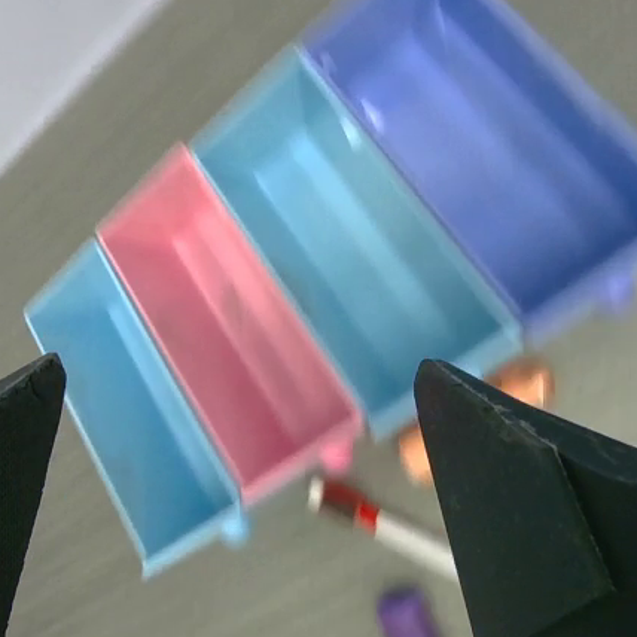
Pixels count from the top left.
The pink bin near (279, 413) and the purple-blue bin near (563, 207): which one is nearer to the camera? The purple-blue bin.
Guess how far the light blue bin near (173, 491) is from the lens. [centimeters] 35.7 cm.
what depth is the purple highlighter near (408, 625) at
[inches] 12.1 in.
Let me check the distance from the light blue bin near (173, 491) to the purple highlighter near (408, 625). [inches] 5.9 in.
